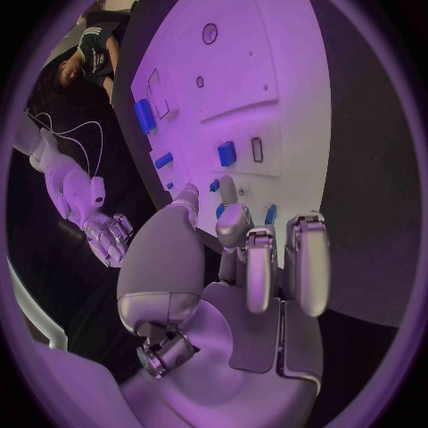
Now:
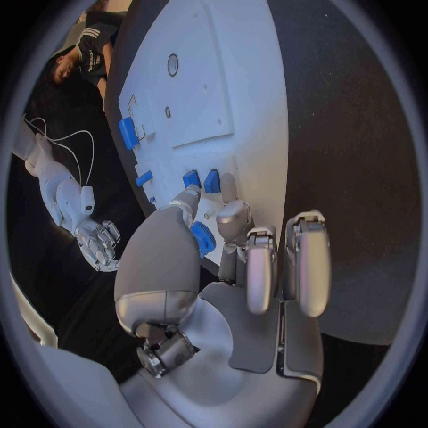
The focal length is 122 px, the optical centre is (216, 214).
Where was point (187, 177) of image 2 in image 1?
[224, 148]
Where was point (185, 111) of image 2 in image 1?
[223, 78]
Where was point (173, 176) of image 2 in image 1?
[199, 154]
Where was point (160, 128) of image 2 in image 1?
[185, 104]
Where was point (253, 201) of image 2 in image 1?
[295, 172]
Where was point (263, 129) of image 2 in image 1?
[308, 98]
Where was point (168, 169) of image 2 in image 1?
[192, 148]
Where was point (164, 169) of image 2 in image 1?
[187, 149]
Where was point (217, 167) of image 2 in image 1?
[259, 134]
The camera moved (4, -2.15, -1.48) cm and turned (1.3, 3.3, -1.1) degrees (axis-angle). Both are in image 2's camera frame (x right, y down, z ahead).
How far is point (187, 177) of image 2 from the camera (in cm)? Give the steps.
In image 1: (224, 148)
Lens distortion: too large to triangulate
Depth by eye ≈ 15.1 cm
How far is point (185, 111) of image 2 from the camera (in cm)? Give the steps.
In image 1: (223, 78)
Lens distortion: too large to triangulate
Depth by eye ≈ 12.1 cm
